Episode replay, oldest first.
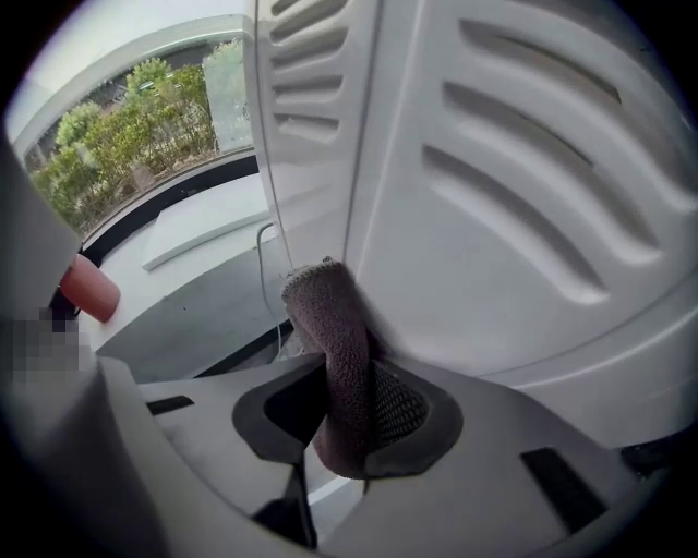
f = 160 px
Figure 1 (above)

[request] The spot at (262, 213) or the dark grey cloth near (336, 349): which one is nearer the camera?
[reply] The dark grey cloth near (336, 349), by the look of it.
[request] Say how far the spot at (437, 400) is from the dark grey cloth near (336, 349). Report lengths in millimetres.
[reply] The distance is about 57 millimetres.
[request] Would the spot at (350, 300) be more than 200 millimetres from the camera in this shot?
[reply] no
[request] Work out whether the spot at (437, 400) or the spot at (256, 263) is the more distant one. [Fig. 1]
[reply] The spot at (256, 263).
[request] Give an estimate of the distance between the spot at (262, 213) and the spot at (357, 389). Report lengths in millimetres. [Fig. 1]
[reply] Somewhere around 287 millimetres.
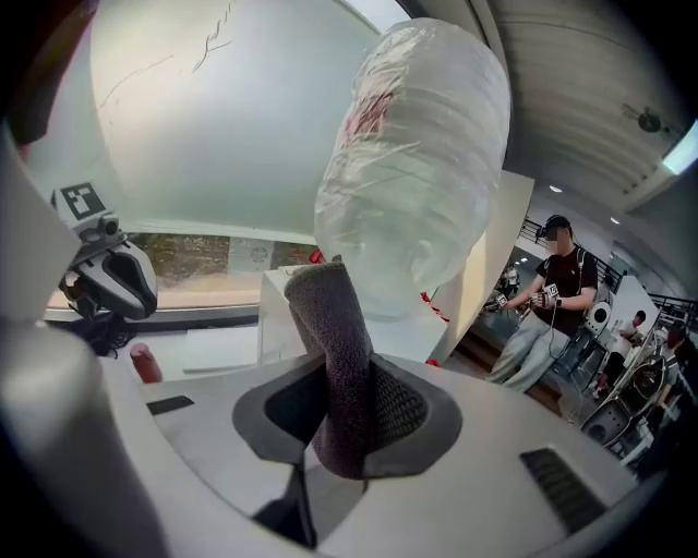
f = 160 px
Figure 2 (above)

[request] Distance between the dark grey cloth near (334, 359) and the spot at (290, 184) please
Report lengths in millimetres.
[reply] Approximately 708 millimetres.
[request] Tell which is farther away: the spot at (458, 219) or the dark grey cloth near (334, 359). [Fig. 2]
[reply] The spot at (458, 219) is farther.
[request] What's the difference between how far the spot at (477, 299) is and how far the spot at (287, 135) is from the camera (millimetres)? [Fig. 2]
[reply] Something like 656 millimetres.
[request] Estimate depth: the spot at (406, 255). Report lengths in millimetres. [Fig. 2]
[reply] 160 millimetres from the camera.
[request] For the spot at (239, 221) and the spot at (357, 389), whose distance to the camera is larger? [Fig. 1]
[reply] The spot at (239, 221) is more distant.
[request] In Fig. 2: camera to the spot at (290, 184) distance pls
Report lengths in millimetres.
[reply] 605 millimetres.
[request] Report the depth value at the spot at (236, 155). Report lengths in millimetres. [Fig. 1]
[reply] Depth: 329 millimetres.
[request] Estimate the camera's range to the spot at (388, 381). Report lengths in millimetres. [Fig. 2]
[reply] It's 75 millimetres away.
